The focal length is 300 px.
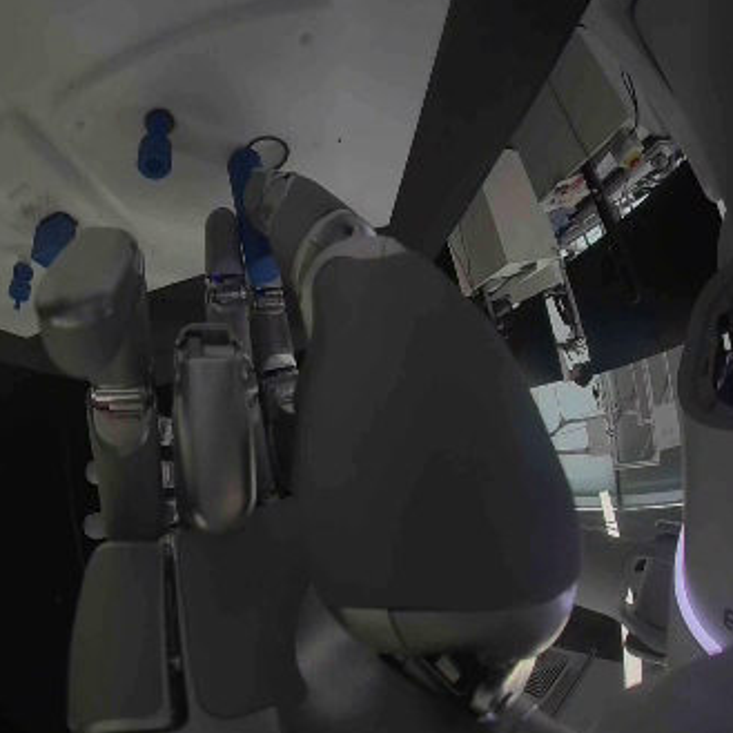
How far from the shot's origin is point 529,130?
2.883ft

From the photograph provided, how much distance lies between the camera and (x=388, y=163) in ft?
0.545

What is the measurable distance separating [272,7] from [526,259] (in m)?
1.655

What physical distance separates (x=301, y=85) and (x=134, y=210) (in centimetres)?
10.3

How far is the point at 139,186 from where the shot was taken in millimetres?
105

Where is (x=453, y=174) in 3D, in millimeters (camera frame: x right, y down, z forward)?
(68, -112, 201)

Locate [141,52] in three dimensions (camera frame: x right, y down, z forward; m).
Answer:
(-0.072, -0.081, 0.056)

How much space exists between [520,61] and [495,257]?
4.776 ft

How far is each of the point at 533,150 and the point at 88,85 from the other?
122.4 cm

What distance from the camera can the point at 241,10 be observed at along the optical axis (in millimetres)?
61

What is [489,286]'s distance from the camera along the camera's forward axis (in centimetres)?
172.4

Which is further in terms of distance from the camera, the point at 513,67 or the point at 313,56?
the point at 513,67

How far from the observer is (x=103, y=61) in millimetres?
51

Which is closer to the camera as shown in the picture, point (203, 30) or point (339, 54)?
point (203, 30)

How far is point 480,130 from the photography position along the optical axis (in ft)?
0.528

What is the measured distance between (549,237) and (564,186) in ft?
2.468

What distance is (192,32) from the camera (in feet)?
0.195

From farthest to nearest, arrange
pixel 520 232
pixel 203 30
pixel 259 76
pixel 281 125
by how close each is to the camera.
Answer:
pixel 520 232 > pixel 281 125 > pixel 259 76 > pixel 203 30

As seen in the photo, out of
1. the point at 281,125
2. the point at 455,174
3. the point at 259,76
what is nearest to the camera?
the point at 259,76

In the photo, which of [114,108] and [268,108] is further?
[268,108]

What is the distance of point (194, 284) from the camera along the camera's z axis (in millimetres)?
221

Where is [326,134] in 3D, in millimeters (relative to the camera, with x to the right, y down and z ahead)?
(-18, -89, 125)

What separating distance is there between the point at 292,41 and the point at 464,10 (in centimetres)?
7.3
